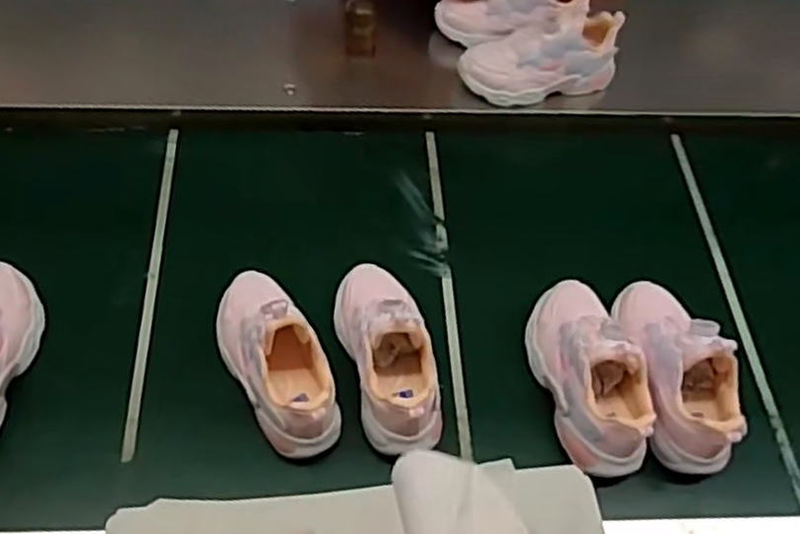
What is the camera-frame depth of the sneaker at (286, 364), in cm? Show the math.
Edges: (232, 279), (326, 451)
True span across the line of sight ≈ 18.3 cm
Span in the image = √((326 - 232)² + (451 - 279)²) = 196 px
Focal length ≈ 750 px
Depth = focal length × true span / span in the image = 750 × 18.3 / 196 = 70.0 cm
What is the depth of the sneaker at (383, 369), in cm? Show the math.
Edges: (363, 263), (416, 449)
True span across the line of sight ≈ 18.4 cm
Span in the image = √((416 - 363)² + (449 - 263)²) = 193 px
Depth = focal length × true span / span in the image = 750 × 18.4 / 193 = 71.5 cm
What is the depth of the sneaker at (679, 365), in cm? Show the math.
Edges: (653, 282), (711, 474)
True span across the line of sight ≈ 19.1 cm
Span in the image = √((711 - 653)² + (474 - 282)²) = 201 px
Depth = focal length × true span / span in the image = 750 × 19.1 / 201 = 71.3 cm
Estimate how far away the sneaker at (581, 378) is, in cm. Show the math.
Edges: (554, 284), (631, 474)
True span across the line of sight ≈ 19.3 cm
Span in the image = √((631 - 554)² + (474 - 284)²) = 205 px
Depth = focal length × true span / span in the image = 750 × 19.3 / 205 = 70.6 cm
